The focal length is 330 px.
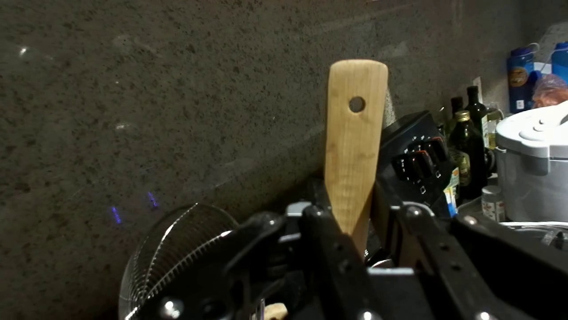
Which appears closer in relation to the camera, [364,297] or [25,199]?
[364,297]

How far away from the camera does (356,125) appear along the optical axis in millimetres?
148

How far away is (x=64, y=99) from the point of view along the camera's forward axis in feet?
1.10

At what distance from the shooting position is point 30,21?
31.6 centimetres

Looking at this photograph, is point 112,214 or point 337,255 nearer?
point 337,255

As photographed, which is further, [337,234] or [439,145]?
[439,145]

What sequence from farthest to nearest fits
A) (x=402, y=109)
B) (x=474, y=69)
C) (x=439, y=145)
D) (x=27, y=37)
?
(x=474, y=69) > (x=402, y=109) > (x=439, y=145) > (x=27, y=37)

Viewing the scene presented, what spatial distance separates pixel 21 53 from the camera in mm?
312

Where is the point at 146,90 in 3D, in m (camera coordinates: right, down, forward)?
(-0.169, -0.084, 0.391)

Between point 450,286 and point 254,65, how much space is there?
1.512 feet

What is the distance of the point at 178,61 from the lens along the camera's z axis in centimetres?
41.6

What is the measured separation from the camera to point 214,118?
455mm

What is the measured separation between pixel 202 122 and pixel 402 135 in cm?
37.9

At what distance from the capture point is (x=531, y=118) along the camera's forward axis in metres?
0.69

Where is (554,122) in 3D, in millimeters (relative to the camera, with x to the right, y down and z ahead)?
(526, -75, 642)

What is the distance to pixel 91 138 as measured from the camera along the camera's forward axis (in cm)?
35.4

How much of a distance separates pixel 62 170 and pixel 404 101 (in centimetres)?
72.4

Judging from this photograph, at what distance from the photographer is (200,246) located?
262 millimetres

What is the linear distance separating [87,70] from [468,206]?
838 millimetres

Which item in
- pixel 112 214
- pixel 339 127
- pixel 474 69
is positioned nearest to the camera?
pixel 339 127

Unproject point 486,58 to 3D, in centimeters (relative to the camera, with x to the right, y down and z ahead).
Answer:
(73.7, -38.0, 120.6)

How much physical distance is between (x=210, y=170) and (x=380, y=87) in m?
0.35

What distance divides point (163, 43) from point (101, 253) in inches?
10.15
